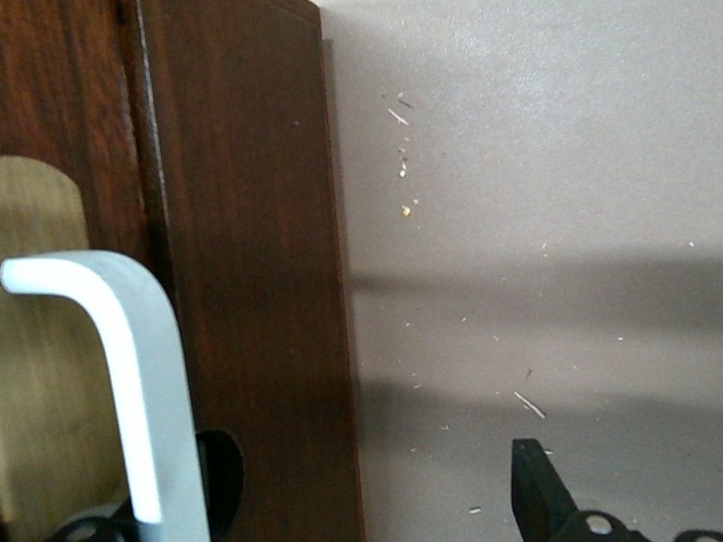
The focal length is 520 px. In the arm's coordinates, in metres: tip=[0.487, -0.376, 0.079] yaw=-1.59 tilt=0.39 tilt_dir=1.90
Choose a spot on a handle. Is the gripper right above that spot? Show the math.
Handle: pixel (141, 391)
Spot straight below the gripper: (442, 348)
Error right in the image ≈ -0.018 m
Error up in the image ≈ 0.050 m (measured parallel to the ground, though from here the point appears below the landing spot)
Image right, in the arm's axes = (cos(yaw), sin(yaw)) = (cos(-1.59), sin(-1.59)) = (-0.019, -1.000)
Image up, in the arm's axes = (-sin(yaw), cos(yaw)) = (1.000, -0.019)
Move = error right × image right + error up × image up = -0.018 × (-0.019, -1.000) + 0.050 × (1.000, -0.019) = (0.050, 0.017) m
Goal = tip + move = (0.487, -0.376) + (0.050, 0.017) = (0.537, -0.359) m
Distance to move = √(0.050² + 0.017²) = 0.053 m
Lined up (within 0.02 m)? 0.053 ≥ 0.02, so no
